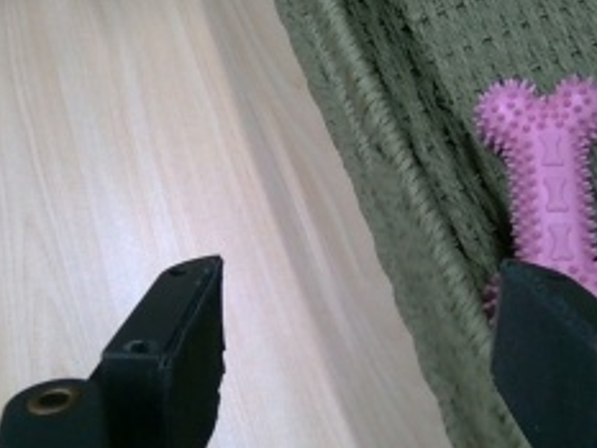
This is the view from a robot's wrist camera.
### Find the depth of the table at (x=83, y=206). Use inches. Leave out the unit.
12.0

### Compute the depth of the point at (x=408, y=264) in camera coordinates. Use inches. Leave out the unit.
8.4

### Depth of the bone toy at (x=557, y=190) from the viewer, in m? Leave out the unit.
0.227

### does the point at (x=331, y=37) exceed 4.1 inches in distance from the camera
Yes

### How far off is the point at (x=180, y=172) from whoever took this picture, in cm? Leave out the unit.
30.2

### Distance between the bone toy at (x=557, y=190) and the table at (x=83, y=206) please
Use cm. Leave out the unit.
23.7

